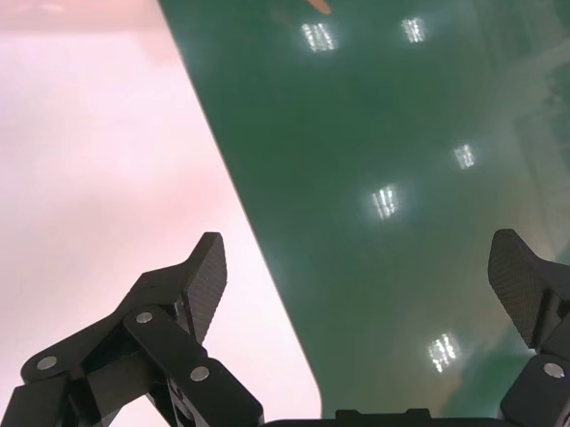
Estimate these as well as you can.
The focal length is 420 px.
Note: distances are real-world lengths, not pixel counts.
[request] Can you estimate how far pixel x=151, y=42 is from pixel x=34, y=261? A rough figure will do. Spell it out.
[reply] two hundred seven millimetres
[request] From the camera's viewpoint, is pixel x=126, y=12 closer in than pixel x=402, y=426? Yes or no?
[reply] no
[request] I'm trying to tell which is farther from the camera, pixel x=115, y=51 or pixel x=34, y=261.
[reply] pixel x=115, y=51
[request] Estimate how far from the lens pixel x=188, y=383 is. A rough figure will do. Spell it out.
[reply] eighty-one millimetres
